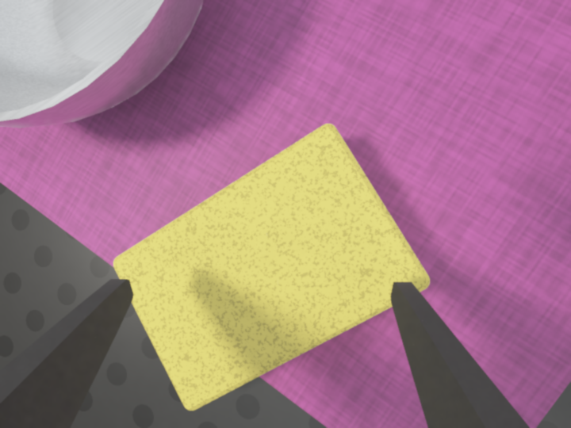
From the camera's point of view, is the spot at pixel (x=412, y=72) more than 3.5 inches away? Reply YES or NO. YES.
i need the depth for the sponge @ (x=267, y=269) 4.7 inches.
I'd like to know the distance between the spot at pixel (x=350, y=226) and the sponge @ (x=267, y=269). 1.4 inches.
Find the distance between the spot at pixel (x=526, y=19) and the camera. 5.1 inches.
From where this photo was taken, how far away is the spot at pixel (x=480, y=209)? 5.2 inches.
